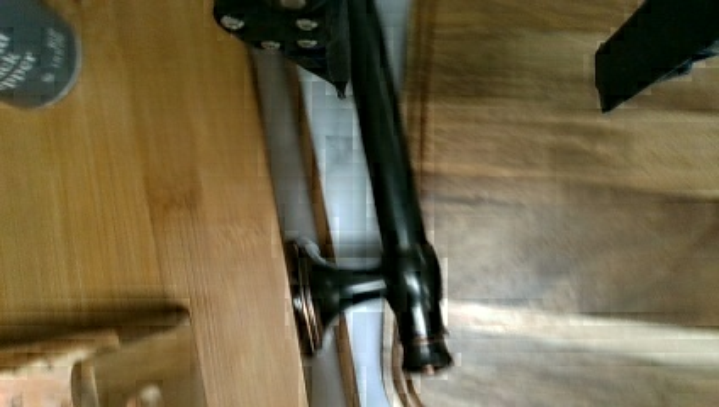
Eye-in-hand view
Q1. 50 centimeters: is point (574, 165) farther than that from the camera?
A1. No

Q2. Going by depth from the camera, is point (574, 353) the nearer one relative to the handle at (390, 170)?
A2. No

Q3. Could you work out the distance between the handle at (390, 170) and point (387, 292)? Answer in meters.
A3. 0.056 meters

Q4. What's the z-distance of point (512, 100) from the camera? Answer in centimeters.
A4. 30.4 centimeters

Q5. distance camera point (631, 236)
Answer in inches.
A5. 11.5 inches

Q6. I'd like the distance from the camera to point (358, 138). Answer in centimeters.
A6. 32.2 centimeters

